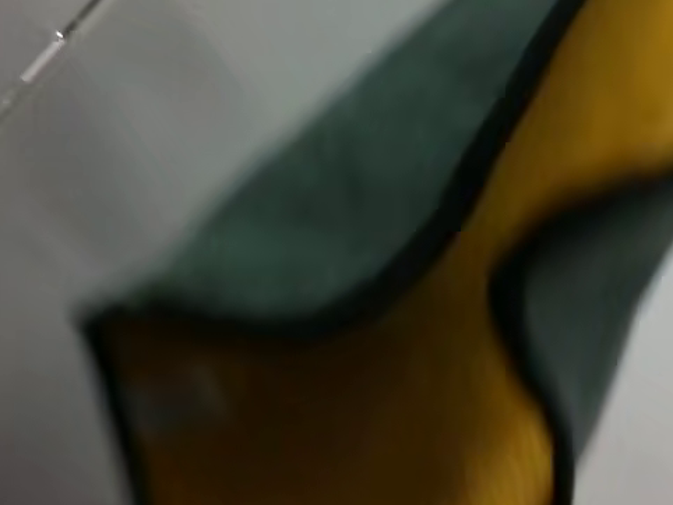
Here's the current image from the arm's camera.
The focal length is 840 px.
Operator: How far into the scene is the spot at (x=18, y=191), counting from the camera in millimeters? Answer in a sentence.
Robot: Measured from the camera, the spot at (x=18, y=191) is 567 mm away.
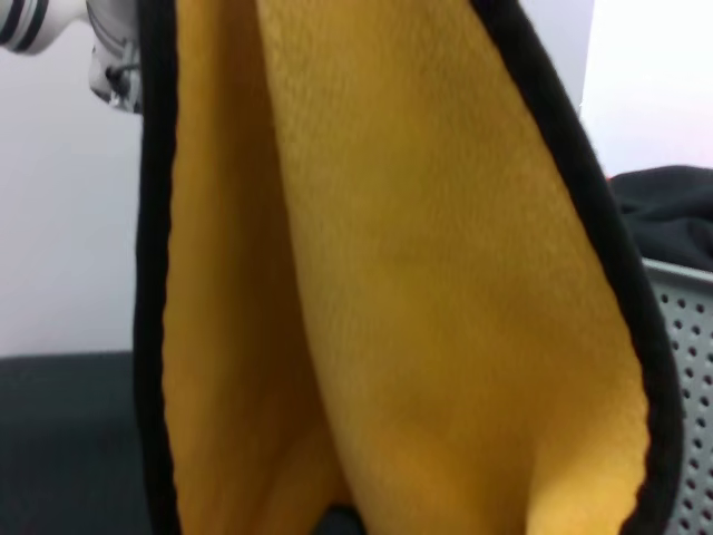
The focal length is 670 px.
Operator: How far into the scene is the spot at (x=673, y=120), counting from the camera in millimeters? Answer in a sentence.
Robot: Measured from the camera, the spot at (x=673, y=120) is 613 mm away.
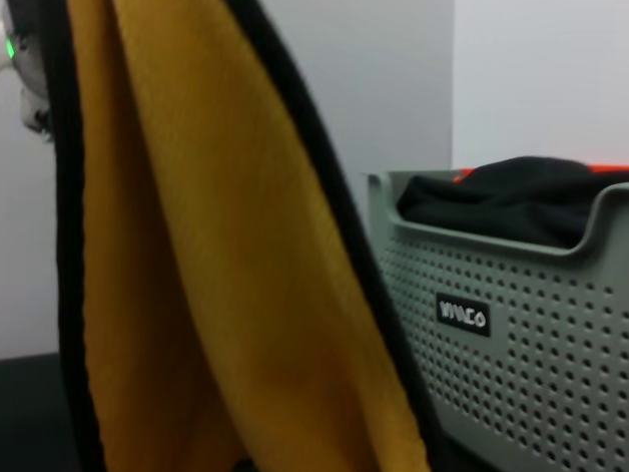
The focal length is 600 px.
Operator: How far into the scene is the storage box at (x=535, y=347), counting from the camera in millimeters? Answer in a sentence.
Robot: Measured from the camera, the storage box at (x=535, y=347) is 351 mm away.
